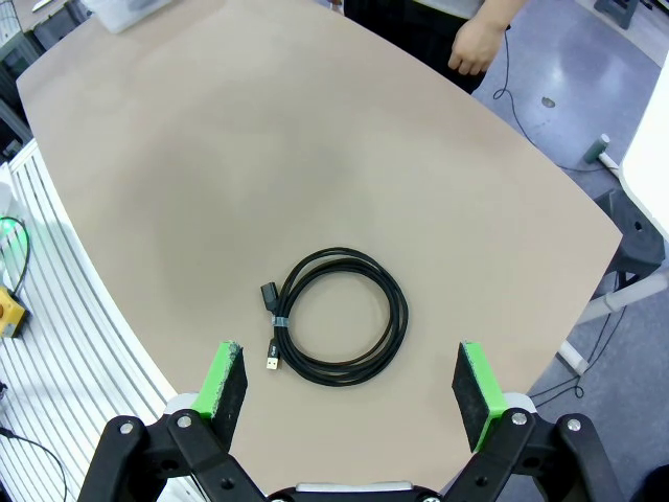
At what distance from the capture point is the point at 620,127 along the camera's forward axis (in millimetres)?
1579

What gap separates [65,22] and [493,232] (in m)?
3.457

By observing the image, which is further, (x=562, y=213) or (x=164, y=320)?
(x=562, y=213)

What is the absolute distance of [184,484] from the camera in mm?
497

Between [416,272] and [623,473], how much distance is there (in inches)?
58.20

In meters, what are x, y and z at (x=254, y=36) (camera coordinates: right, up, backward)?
(-0.150, 0.413, -0.603)

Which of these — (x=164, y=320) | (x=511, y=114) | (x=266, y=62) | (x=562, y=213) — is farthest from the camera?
(x=511, y=114)

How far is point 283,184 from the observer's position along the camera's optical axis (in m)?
0.494

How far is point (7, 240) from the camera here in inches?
25.34

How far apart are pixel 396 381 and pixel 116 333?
480mm

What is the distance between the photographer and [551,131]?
156.2cm

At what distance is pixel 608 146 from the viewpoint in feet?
5.021

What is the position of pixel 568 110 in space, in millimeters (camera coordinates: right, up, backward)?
(1203, 784, -1609)

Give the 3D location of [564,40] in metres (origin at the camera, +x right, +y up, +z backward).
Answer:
(1.459, 1.411, -1.818)

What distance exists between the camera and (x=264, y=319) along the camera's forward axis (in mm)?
437

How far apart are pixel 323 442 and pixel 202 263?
26.2 cm

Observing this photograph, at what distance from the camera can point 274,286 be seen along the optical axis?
0.438m

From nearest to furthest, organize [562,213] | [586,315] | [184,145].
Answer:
[562,213], [184,145], [586,315]

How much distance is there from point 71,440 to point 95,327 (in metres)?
0.221

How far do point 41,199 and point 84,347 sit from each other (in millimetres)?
385

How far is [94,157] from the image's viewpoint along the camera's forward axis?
0.524 meters

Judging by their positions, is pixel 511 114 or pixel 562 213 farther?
pixel 511 114

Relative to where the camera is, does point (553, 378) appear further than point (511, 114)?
No
